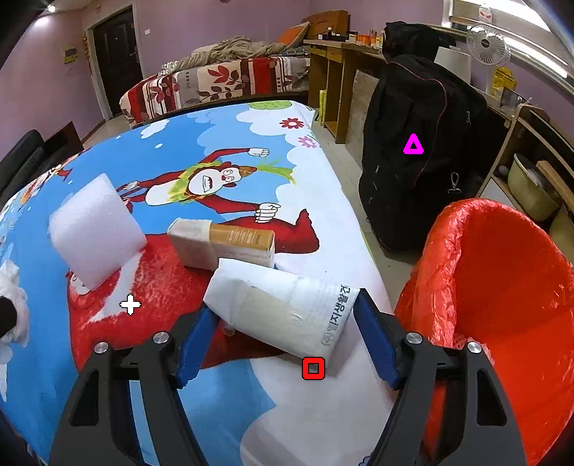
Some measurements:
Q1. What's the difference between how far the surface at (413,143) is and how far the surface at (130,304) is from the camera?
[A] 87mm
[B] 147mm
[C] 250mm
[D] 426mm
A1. D

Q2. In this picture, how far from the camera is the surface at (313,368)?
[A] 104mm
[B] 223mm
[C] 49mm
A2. A

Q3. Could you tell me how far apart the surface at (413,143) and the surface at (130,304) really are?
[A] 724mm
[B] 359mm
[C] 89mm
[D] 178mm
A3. A

